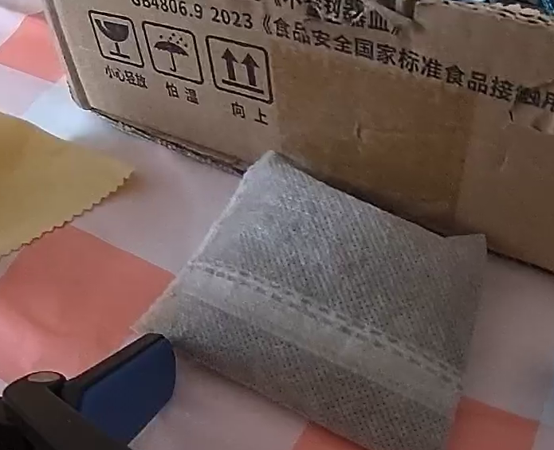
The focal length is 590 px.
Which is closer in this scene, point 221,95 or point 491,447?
point 491,447

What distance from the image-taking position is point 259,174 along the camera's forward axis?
0.179 m

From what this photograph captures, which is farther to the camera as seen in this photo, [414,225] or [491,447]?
[414,225]

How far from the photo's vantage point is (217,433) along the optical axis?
0.478 ft

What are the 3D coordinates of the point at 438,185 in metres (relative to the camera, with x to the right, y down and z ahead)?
(0.044, -0.011, 0.157)

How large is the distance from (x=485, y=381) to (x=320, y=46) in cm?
9.8

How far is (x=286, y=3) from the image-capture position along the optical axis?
0.139 metres

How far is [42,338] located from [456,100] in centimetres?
13.5

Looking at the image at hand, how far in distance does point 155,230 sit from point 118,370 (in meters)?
0.083

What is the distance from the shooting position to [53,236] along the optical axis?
7.60 inches

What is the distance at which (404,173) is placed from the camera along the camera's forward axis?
16.0cm

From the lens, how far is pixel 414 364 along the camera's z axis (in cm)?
14.2

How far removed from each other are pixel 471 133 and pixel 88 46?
13.3cm

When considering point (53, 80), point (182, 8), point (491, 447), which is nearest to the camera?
point (491, 447)

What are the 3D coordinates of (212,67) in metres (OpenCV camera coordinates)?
(-0.020, -0.046, 0.169)

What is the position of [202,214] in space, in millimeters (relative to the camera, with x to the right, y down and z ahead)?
(-24, -3, 193)

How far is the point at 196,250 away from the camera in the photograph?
0.562ft

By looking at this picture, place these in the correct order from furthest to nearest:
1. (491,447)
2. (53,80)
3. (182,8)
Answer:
(53,80), (182,8), (491,447)

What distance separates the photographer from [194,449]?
14.3 centimetres

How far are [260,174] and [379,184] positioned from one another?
0.036 m

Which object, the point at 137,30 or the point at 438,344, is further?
the point at 137,30

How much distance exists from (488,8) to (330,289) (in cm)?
8.1

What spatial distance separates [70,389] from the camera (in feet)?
0.320
